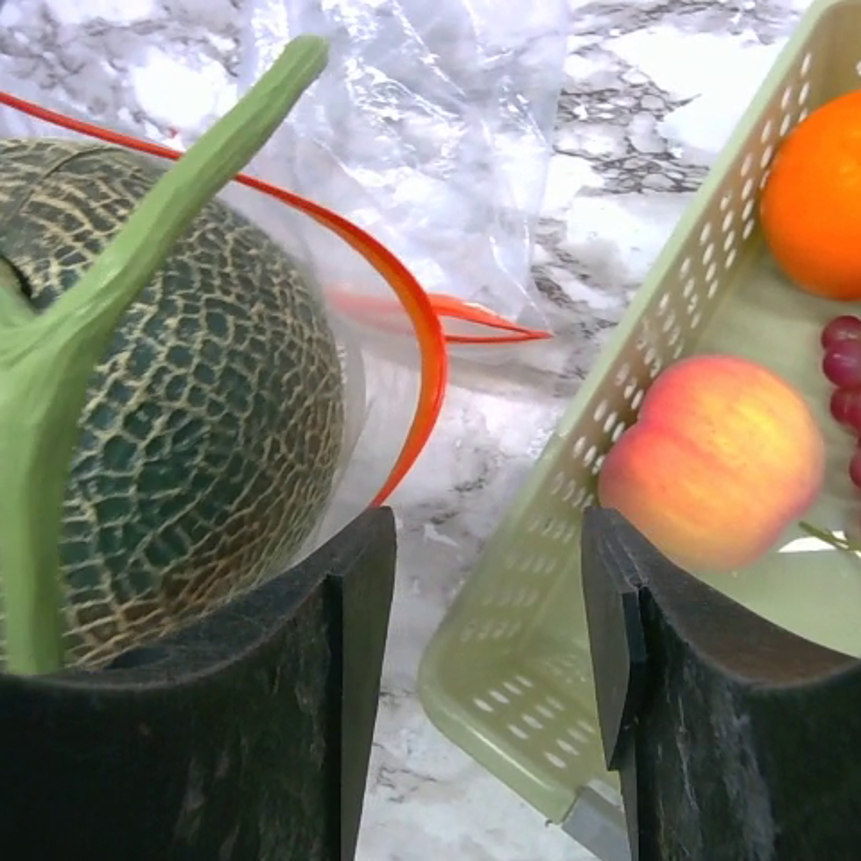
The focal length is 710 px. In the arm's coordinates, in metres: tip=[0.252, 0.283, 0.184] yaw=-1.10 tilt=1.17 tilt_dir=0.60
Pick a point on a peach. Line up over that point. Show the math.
Peach: at (718, 465)
Where the gripper would land: (614, 575)
Gap right in the picture ≈ 0.047 m
Gap up in the picture ≈ 0.028 m
Picture right, in the arm's axes = (cos(yaw), sin(yaw)) = (cos(-1.10), sin(-1.10)) = (0.454, -0.891)
Picture up, in the arm's axes = (-sin(yaw), cos(yaw)) = (0.891, 0.454)
Move = gap right × picture right + gap up × picture up = 0.047 × (0.454, -0.891) + 0.028 × (0.891, 0.454) = (0.046, -0.029) m
Target = tip + move = (0.252, 0.283) + (0.046, -0.029) = (0.298, 0.254) m
Length of the move = √(0.046² + (-0.029)²) = 0.054 m
Already lined up (within 0.02 m)? 0.054 ≥ 0.02, so no
